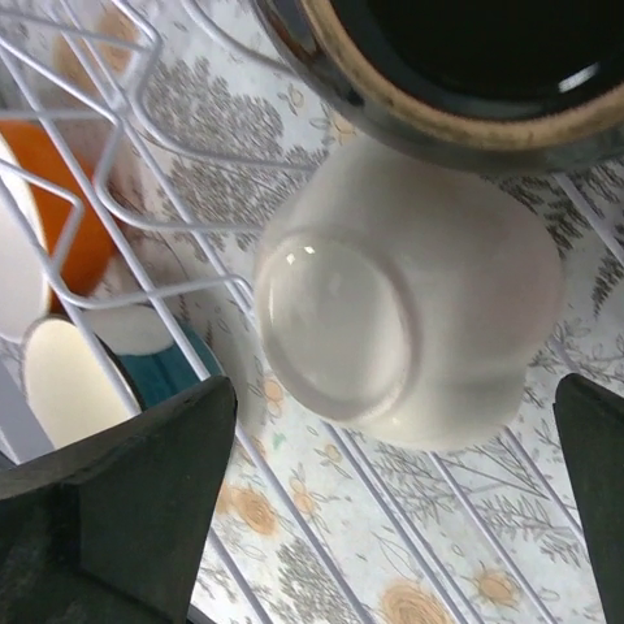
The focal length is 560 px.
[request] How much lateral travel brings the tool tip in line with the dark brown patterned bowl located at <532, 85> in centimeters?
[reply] Right 2 cm.
